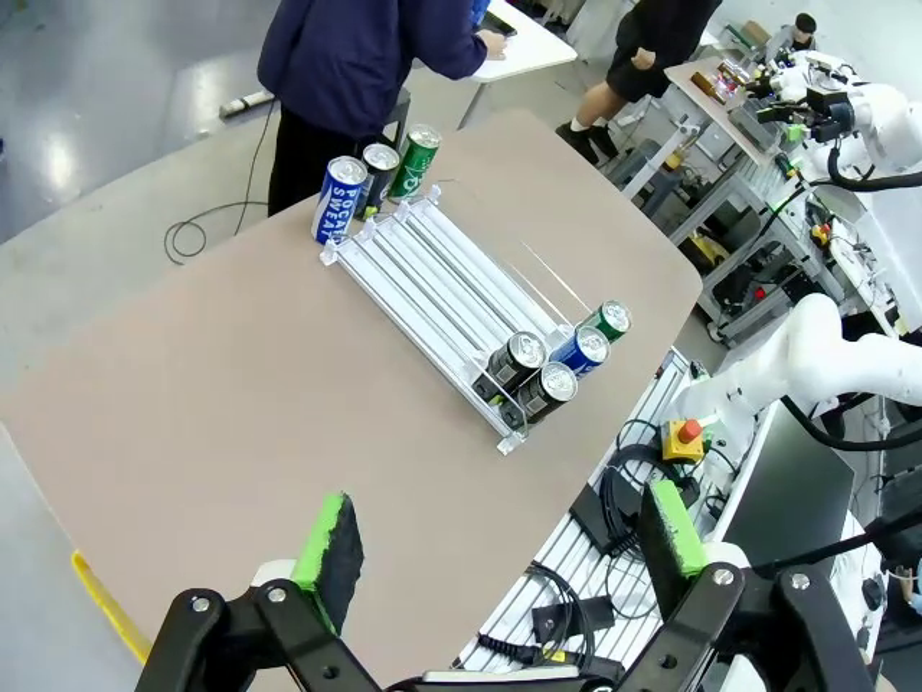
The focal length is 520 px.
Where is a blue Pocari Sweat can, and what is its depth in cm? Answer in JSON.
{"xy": [347, 173], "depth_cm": 63.8}
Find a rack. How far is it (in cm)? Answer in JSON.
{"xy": [455, 303], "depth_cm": 76.9}
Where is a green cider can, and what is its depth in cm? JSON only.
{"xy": [424, 140], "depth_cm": 72.4}
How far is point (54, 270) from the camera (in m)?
1.362
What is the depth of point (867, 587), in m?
1.008
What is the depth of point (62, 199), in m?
1.475
